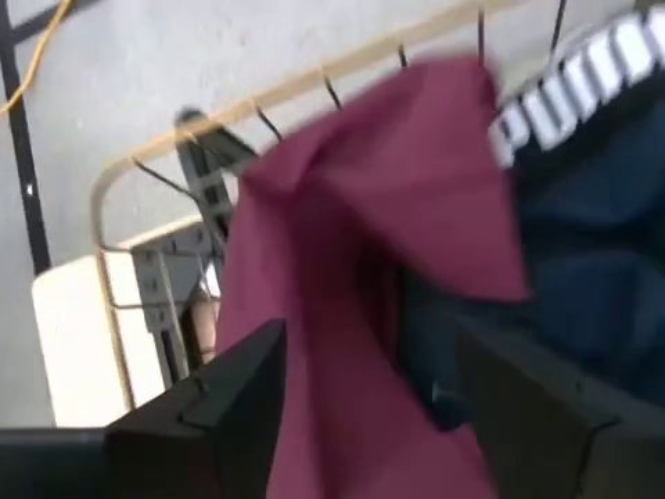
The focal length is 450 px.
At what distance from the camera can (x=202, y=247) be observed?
28.9 centimetres

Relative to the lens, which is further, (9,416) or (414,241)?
(9,416)

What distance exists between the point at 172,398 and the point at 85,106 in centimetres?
174.3

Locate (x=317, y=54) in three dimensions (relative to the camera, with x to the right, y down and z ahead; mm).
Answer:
(-43, -554, 1277)

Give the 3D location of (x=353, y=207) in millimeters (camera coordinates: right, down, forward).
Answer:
(8, -16, 172)

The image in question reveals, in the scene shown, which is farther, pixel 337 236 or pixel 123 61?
pixel 123 61

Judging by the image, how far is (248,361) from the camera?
0.262 feet

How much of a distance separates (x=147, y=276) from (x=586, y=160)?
265mm

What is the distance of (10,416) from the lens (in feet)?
4.810

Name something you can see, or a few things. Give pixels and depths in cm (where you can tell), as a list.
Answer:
- navy cloth (628, 264): 13.8 cm
- maroon cloth (362, 277)

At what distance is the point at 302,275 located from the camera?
18.2 cm

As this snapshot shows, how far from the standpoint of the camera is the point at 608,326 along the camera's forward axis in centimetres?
14.2

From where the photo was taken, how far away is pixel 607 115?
144 millimetres

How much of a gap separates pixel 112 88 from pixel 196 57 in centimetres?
32.5

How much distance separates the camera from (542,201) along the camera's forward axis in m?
0.152

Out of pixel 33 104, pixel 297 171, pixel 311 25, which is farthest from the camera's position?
pixel 33 104

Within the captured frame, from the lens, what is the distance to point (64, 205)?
1498 mm

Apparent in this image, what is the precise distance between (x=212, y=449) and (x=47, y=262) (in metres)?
1.728
